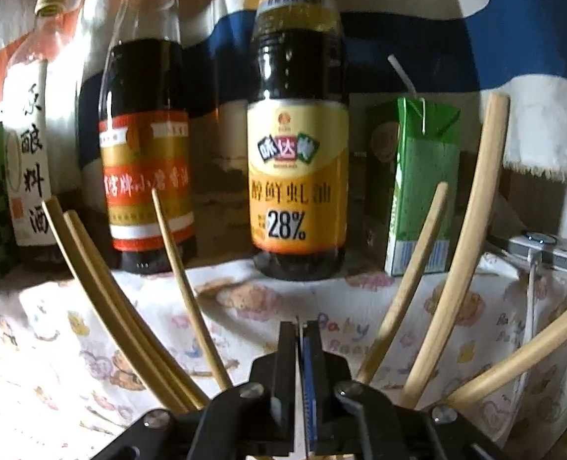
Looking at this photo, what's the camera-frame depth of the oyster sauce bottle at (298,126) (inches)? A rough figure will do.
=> That's 6in.
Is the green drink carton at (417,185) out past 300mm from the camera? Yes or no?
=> no
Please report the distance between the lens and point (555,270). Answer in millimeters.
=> Somewhere near 160mm.
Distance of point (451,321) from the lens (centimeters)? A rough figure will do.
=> 8cm, roughly.
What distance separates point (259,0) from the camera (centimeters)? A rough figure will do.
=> 15cm.
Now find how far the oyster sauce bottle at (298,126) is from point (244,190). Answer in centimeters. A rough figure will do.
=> ~10cm
